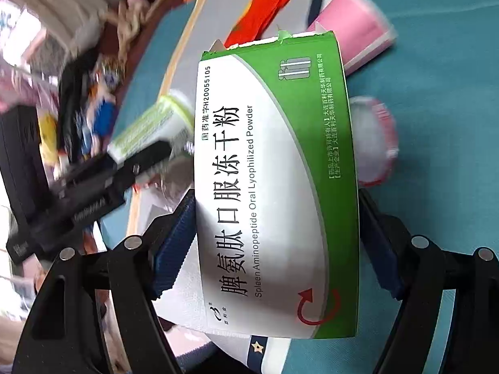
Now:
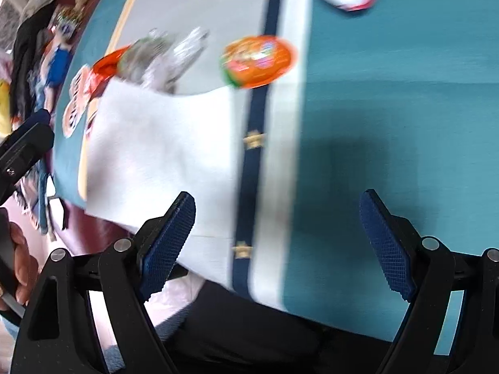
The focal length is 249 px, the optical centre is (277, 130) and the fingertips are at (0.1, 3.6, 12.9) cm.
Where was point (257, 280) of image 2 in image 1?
[267, 364]
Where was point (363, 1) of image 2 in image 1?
[380, 176]
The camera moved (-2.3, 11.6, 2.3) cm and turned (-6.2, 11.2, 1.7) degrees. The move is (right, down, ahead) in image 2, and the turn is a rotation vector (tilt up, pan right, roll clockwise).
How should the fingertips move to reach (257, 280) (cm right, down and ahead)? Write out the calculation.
Same point in image 1: (267, 364)
Lens distortion: too large to triangulate
Depth ≈ 17.2 cm
Right of the camera ≈ -1.6 cm
Down from the camera ≈ 12.0 cm
Offset = (right, down, depth) − fingertips = (-1.6, 12.0, 17.2) − (0.1, 3.6, 12.9) = (-1.7, 8.4, 4.3) cm
Would the fingertips close on that exact spot? no
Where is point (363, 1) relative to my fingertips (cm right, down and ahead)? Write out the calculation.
Same point in image 1: (380, 176)
Lens distortion: too large to triangulate
Depth ≈ 16.8 cm
Right of the camera ≈ 6.7 cm
Down from the camera ≈ -10.1 cm
Offset = (right, down, depth) − fingertips = (6.7, -10.1, 16.8) − (0.1, 3.6, 12.9) = (6.6, -13.7, 3.9) cm
Would the fingertips close on that exact spot? no
